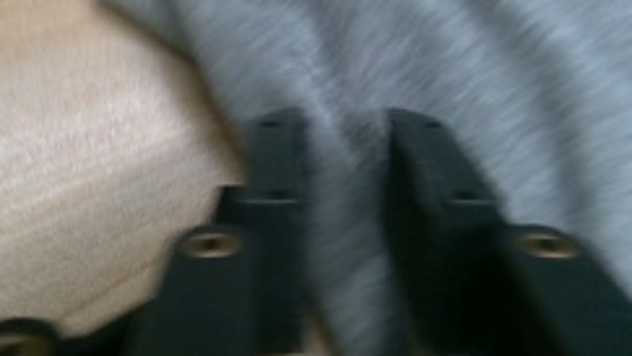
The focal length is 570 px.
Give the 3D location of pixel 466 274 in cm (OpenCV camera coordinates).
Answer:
(2.0, 1.3, 7.7)

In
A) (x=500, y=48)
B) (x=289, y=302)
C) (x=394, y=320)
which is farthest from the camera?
(x=500, y=48)

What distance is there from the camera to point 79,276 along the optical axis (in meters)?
0.099

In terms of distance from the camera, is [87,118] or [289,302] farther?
[87,118]

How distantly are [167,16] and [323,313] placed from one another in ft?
0.191

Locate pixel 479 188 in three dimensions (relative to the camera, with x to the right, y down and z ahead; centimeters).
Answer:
(2.3, 0.1, 8.3)

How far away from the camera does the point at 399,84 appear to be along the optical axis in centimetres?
11.3

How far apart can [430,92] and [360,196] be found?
3.0cm

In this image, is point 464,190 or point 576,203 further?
point 576,203

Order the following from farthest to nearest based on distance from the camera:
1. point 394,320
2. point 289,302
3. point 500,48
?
point 500,48 → point 394,320 → point 289,302

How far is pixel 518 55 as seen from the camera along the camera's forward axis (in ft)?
0.421

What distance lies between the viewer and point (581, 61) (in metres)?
0.132

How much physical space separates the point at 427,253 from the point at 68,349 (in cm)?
4.7

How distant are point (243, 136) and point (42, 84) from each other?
43 millimetres

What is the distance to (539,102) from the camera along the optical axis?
4.88 inches

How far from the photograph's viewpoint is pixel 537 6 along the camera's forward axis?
135mm

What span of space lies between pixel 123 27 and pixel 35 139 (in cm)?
2.7

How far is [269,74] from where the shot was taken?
97 millimetres

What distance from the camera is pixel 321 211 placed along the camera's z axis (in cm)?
9.6

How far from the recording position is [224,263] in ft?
0.223

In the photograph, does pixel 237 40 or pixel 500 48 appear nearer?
pixel 237 40

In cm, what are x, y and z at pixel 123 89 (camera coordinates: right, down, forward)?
(-3.9, -1.8, 11.2)

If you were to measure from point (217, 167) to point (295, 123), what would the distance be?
26 millimetres
